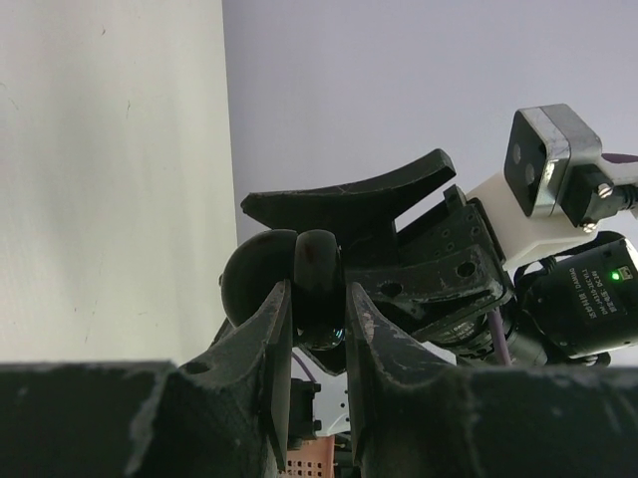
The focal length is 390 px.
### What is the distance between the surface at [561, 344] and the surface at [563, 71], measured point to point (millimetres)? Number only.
685

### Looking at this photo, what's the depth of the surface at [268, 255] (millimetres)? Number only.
152

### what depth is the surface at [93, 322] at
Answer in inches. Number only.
10.8

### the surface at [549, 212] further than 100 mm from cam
Yep

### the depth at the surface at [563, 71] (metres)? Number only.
0.708

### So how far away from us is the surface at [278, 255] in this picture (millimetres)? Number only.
151

